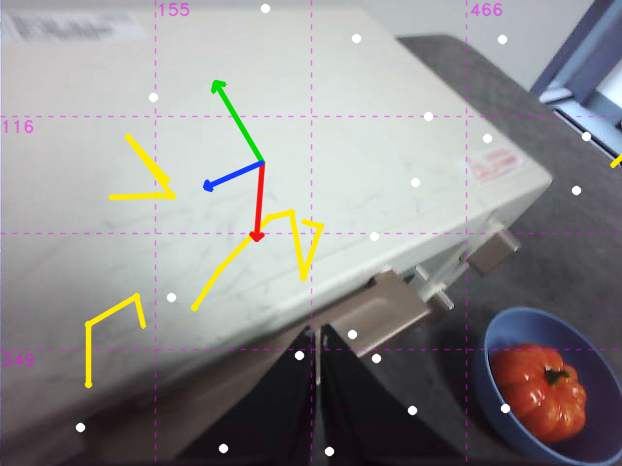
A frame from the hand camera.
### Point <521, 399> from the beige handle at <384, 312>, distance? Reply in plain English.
A straight line from point <521, 399> to the beige handle at <384, 312> would be 23.7 cm long.

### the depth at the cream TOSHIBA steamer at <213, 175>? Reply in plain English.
Measured from the camera, the cream TOSHIBA steamer at <213, 175> is 19.0 cm away.

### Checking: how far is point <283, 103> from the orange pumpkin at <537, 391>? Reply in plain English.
As the crow flies, point <283, 103> to the orange pumpkin at <537, 391> is 30.1 cm.

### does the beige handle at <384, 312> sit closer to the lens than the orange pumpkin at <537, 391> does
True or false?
true

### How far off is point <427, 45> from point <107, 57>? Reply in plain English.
Point <427, 45> lies at a distance from point <107, 57> of about 78.6 cm.

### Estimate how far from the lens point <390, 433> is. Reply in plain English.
Looking through the camera, point <390, 433> is about 7.1 cm away.

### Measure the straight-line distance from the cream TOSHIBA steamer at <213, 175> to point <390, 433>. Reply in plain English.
The straight-line distance between the cream TOSHIBA steamer at <213, 175> and point <390, 433> is 14.4 cm.

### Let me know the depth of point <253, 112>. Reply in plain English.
The camera sees point <253, 112> at a depth of 22.8 cm.

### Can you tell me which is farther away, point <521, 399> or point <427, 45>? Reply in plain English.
Out of point <521, 399> and point <427, 45>, the one further from the camera is point <427, 45>.

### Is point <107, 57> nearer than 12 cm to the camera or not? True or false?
false

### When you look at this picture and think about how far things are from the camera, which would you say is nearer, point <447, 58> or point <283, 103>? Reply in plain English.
Comparing point <447, 58> and point <283, 103>, the smaller distance from the camera belongs to point <283, 103>.

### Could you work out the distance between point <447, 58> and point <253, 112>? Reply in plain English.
Going straight from point <447, 58> to point <253, 112> covers 75.3 cm.

